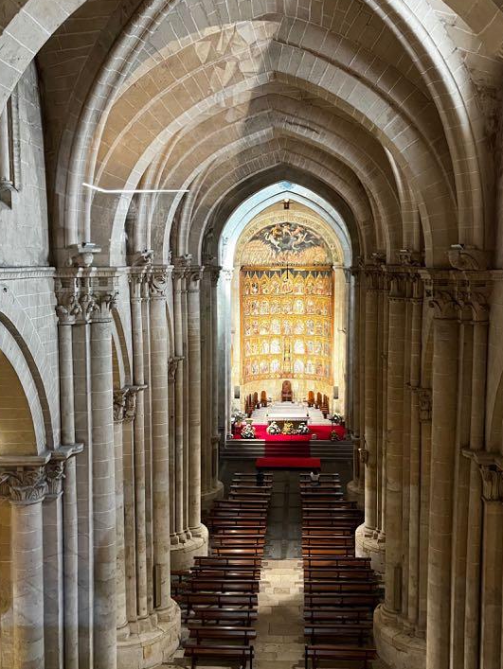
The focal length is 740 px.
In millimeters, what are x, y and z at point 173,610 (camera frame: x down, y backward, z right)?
(6268, -17176, -1758)

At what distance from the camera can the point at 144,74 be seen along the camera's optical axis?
39.8ft

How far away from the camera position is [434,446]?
11.3 m

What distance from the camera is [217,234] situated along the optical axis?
28102 mm

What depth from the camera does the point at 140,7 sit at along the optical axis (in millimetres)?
9435

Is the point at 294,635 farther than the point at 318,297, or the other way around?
the point at 318,297

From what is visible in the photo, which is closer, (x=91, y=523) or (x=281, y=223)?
(x=91, y=523)

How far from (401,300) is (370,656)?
7759mm

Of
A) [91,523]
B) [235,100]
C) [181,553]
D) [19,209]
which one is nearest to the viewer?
[19,209]

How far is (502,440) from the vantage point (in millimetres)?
9742

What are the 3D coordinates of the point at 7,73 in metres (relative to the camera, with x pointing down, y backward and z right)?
(-2.50, -7.09, -2.34)

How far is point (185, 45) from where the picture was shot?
37.5 feet

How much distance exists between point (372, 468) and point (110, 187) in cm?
1228

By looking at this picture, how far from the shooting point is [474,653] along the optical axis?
1032cm

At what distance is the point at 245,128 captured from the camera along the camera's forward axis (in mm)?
17330

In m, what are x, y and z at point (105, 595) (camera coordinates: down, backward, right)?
(4.05, -11.74, -2.26)

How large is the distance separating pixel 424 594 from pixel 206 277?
1484cm

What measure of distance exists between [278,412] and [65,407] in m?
29.6

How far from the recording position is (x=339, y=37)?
1166cm

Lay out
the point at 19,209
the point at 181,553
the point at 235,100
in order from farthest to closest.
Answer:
the point at 181,553 → the point at 235,100 → the point at 19,209

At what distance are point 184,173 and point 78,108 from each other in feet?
25.6

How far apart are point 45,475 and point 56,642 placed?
242cm

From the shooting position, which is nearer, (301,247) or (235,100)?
(235,100)
